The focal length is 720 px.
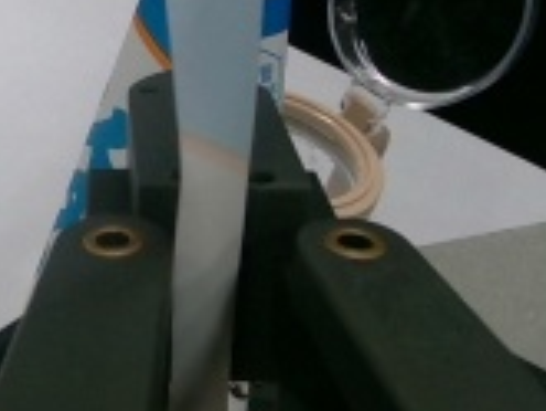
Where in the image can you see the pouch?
(206, 1)

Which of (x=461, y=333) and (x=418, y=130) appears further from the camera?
(x=418, y=130)

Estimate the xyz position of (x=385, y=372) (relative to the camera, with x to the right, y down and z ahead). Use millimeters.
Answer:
(9, 14, 63)

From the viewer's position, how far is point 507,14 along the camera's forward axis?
0.277m

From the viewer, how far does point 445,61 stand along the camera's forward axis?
0.294 m

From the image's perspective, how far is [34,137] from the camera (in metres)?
0.377

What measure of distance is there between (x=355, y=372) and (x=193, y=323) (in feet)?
0.076

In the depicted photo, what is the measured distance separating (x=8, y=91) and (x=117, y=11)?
13.6 centimetres

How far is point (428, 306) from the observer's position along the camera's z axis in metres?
0.072

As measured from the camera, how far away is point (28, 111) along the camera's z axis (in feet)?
1.287

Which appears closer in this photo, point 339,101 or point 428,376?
point 428,376

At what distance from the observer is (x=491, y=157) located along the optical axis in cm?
50.6

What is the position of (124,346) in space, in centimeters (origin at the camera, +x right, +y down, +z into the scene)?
(-1.3, 1.2, 6.2)

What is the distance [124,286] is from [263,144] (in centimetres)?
3.5

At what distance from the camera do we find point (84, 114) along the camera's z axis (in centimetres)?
40.6

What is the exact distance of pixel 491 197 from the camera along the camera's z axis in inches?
18.55

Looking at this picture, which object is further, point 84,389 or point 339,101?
point 339,101

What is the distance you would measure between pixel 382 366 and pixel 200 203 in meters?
0.029
